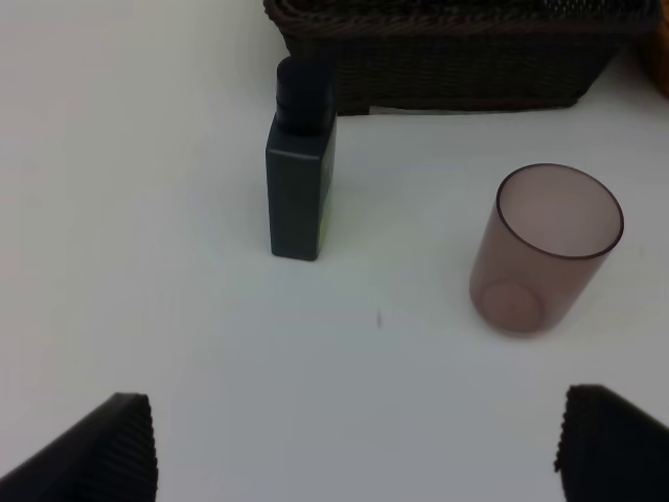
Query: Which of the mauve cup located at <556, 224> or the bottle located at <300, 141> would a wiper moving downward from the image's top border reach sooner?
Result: The bottle.
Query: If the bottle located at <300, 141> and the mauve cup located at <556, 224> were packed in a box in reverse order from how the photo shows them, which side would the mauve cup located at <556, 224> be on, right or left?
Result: Left.
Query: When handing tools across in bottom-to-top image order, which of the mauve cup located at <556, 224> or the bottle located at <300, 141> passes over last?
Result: The bottle.
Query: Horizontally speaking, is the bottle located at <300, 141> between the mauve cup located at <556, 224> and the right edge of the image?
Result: No.
